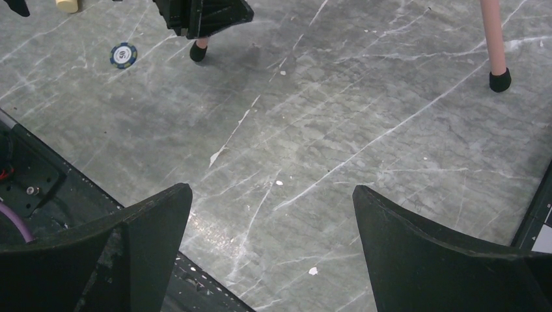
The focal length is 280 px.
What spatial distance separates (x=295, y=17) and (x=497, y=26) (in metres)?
0.23

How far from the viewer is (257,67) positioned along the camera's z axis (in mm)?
371

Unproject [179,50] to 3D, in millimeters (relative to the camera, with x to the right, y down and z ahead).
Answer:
(-140, -145, 390)

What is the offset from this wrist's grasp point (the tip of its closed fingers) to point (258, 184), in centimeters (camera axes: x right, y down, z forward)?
(-2.1, 1.8, 19.1)

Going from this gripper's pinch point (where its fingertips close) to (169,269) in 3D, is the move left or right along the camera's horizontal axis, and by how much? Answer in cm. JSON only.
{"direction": "left", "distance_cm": 4.3}

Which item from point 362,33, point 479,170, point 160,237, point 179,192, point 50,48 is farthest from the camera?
point 50,48

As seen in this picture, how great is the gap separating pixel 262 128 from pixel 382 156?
0.15m

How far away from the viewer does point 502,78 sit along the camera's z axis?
1.020ft

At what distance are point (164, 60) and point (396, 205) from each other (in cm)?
37.9

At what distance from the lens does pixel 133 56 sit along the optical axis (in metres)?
0.40

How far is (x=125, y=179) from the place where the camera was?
360 millimetres

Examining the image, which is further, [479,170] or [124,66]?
[124,66]

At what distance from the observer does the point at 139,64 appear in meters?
0.39

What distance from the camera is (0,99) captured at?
1.334ft

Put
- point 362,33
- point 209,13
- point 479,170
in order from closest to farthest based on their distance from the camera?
point 209,13
point 479,170
point 362,33

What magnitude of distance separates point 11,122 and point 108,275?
0.47 metres

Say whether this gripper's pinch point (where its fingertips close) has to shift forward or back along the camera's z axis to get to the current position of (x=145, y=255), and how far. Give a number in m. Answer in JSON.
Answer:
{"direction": "back", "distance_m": 0.048}

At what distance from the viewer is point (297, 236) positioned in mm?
323

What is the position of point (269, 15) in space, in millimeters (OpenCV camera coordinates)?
(-16, -190, 385)

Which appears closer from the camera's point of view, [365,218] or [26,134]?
[365,218]

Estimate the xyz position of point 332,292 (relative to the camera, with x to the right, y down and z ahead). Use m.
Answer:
(0.056, 0.151, 0.307)

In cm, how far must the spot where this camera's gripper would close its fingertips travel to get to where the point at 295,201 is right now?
18.7

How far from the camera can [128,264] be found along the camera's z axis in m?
0.09

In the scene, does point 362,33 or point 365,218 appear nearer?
point 365,218

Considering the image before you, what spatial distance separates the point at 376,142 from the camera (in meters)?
0.34

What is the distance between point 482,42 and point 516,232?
227 millimetres

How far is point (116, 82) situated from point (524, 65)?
0.53 metres
